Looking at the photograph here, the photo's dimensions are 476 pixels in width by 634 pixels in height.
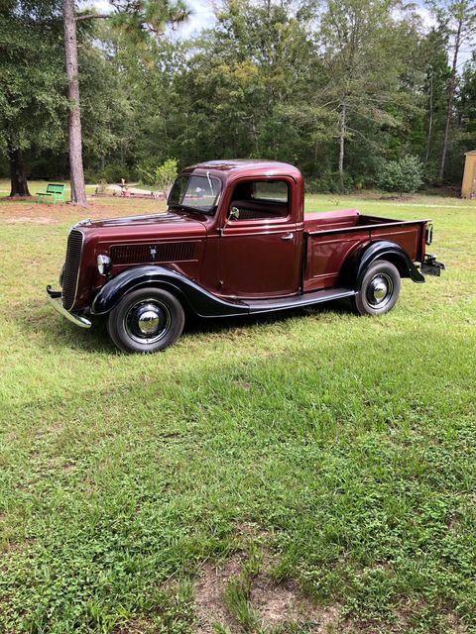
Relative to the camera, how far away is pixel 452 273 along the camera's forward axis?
7574 millimetres

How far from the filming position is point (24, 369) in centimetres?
411

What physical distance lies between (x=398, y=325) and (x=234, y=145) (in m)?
36.3

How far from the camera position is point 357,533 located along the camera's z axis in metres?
2.26

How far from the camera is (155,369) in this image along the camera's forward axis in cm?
411

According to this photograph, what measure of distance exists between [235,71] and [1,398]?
34.7 m

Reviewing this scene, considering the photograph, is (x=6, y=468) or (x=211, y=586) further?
(x=6, y=468)

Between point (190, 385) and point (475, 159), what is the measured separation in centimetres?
2982

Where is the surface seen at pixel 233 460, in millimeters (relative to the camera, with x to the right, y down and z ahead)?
(-26, 825, 2840)

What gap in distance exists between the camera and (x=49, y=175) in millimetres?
43344

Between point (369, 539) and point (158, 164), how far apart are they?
39.6 meters

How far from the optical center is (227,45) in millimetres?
35188

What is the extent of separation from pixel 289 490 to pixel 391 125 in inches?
1296

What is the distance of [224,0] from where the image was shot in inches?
1385

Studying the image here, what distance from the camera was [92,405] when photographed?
3.51 m

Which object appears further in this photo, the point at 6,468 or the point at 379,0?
the point at 379,0

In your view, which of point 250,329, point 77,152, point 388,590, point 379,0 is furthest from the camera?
point 379,0

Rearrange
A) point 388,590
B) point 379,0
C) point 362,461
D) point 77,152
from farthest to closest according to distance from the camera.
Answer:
point 379,0
point 77,152
point 362,461
point 388,590

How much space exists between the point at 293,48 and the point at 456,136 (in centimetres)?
1332

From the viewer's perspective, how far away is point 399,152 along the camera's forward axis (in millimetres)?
35062

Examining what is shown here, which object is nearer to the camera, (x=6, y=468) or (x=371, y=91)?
(x=6, y=468)

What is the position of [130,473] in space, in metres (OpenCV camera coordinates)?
(-0.59, 0.86, 2.73)

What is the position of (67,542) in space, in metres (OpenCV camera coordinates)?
(-0.77, 1.02, 2.23)
